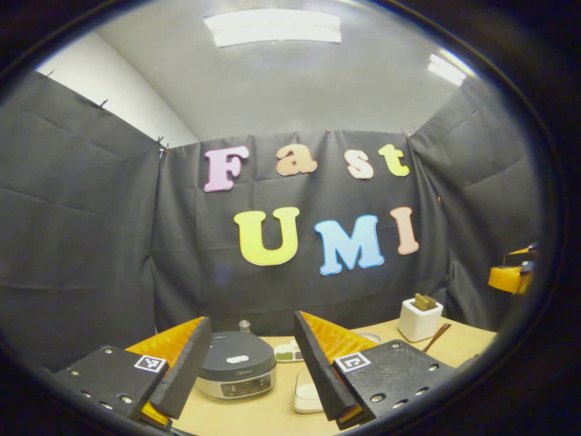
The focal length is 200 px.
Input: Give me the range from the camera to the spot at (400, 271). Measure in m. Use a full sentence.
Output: The z-distance from the camera to the spot at (400, 271) is 1.01 m.
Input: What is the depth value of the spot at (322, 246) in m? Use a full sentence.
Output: Relative to the camera, the spot at (322, 246) sits at a depth of 1.04 m.
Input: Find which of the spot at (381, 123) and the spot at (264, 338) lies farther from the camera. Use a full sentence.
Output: Comparing the spot at (381, 123) with the spot at (264, 338), the object at greater depth is the spot at (381, 123).
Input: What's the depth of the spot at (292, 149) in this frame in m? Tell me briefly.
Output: The depth of the spot at (292, 149) is 1.26 m.
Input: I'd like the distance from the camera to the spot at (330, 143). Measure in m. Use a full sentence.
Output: In camera coordinates, the spot at (330, 143) has a depth of 1.29 m.
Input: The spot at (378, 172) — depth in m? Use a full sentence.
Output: The spot at (378, 172) appears at a camera distance of 1.21 m.
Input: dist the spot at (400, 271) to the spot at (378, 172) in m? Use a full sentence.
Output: The segment joining the spot at (400, 271) and the spot at (378, 172) has a length of 0.73 m.
